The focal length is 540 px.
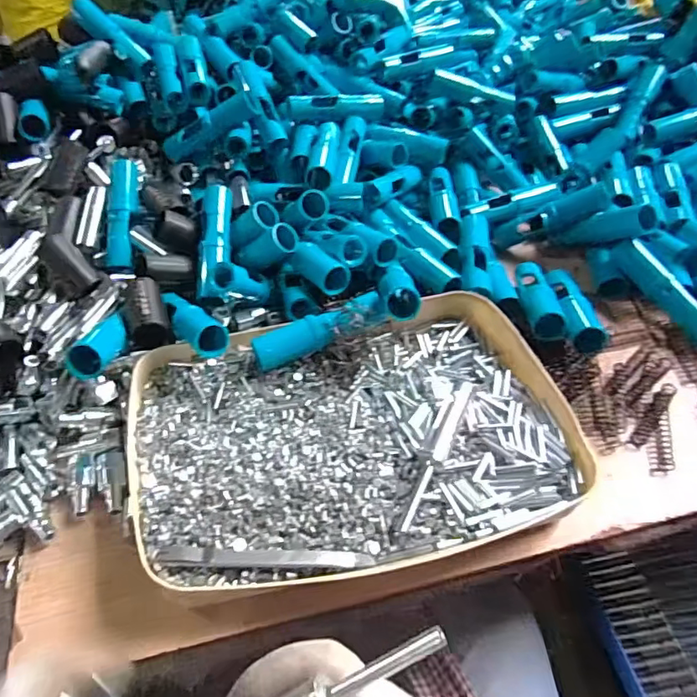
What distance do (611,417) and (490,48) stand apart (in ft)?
1.965

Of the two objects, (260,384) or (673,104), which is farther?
(673,104)

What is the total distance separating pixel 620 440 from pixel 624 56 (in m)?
0.612

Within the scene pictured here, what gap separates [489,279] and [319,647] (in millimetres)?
400

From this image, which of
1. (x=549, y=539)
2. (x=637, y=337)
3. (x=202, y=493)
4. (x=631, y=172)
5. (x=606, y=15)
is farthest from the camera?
(x=606, y=15)

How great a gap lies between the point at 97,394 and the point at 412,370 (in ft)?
0.922

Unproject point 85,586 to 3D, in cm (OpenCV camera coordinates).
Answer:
(-19.2, 17.3, 37.9)

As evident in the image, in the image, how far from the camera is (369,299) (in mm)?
479

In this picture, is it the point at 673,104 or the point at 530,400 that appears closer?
the point at 530,400

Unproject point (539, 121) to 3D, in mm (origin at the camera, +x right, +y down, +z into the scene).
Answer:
(256, -308, 754)

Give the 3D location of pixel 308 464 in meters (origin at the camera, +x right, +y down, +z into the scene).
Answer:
(-0.031, 0.087, 0.408)

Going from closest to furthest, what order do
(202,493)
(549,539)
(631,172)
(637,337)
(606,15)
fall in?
(202,493) < (549,539) < (637,337) < (631,172) < (606,15)

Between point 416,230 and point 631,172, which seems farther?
point 631,172

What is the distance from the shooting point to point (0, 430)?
45.4 cm

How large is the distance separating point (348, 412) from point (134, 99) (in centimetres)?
49.4

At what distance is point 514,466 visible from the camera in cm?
41.8

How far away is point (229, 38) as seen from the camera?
0.677 m

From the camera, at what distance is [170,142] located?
0.614m

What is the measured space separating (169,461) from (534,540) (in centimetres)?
28.3

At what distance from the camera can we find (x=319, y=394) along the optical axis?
460 mm

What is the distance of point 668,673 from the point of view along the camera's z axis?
0.565 m

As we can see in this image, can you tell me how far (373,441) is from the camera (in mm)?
428

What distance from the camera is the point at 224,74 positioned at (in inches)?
25.30
